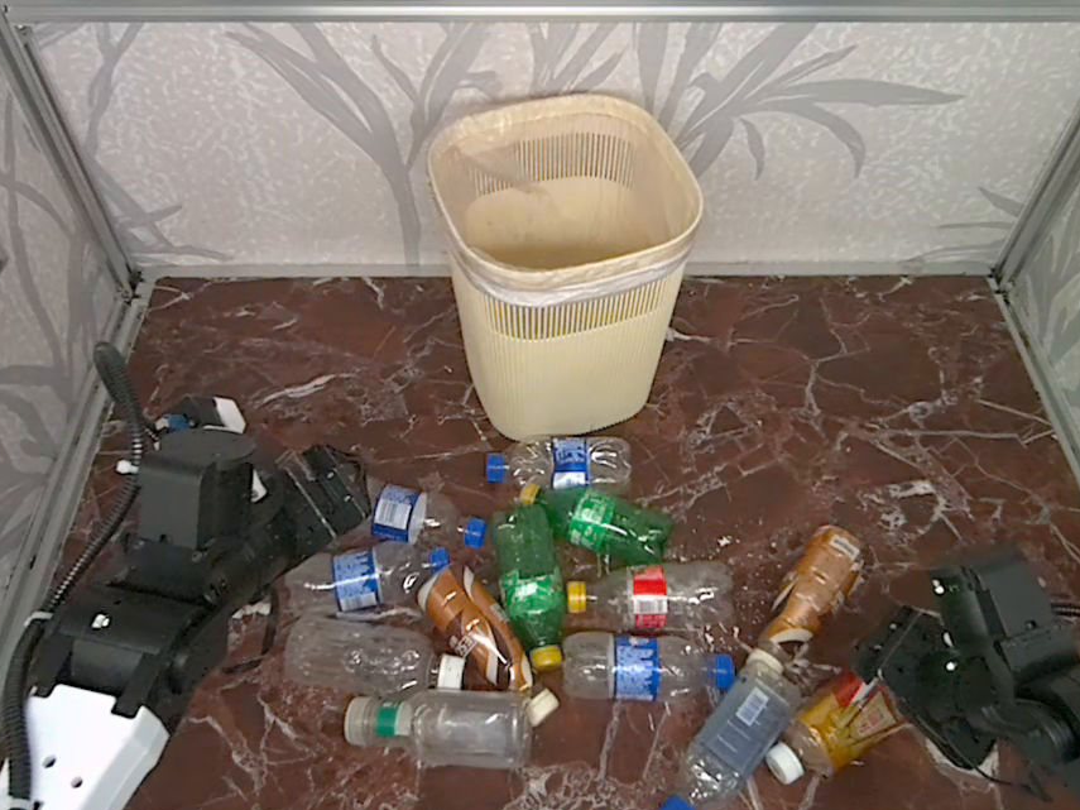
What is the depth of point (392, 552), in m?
0.91
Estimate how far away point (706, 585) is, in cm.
95.6
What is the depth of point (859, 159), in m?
1.17
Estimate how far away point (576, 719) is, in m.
0.87
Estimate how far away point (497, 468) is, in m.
1.02
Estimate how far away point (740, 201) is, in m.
1.21
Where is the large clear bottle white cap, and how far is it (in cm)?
(335, 660), 84.6 cm
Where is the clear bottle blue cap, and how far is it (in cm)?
(761, 700), 82.6 cm
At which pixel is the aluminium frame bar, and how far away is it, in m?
(38, 4), 0.964 m
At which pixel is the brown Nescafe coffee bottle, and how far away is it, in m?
(465, 609), 0.879 m
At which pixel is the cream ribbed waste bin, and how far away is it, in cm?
(570, 224), 110.4 cm
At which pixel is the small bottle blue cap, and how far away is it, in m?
(552, 461), 1.008 m
